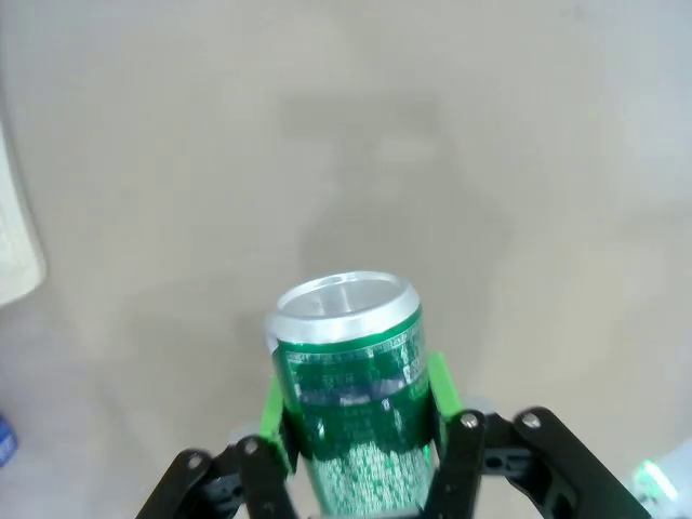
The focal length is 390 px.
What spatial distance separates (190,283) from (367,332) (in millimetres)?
150

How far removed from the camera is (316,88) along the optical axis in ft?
0.645

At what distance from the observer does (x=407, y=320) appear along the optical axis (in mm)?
113

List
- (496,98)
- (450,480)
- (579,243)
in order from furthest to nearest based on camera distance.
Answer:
(579,243), (496,98), (450,480)

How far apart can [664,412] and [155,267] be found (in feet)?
1.499

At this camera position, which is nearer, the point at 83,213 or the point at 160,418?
the point at 83,213

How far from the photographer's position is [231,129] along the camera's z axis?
0.656 ft

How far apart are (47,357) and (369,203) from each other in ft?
0.849

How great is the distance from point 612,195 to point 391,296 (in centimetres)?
20.3

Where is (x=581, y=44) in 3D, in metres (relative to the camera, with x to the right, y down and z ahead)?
(0.152, -0.143, 0.193)

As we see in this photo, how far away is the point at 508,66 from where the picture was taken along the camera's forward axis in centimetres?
19.7

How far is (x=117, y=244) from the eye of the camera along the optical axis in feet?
0.694

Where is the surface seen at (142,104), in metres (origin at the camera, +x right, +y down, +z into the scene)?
(-0.118, -0.093, 0.192)

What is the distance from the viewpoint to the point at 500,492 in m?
0.282

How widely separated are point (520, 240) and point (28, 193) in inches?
12.63

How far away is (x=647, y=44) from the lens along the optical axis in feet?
0.629

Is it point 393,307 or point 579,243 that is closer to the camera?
point 393,307

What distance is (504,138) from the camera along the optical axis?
0.208 meters

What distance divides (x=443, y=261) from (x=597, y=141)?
133 millimetres

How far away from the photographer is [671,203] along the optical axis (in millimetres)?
223

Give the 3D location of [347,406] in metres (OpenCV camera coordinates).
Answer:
(0.000, 0.041, 0.111)

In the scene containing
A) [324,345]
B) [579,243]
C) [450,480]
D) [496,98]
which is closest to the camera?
[450,480]

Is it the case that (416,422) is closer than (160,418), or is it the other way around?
(416,422)
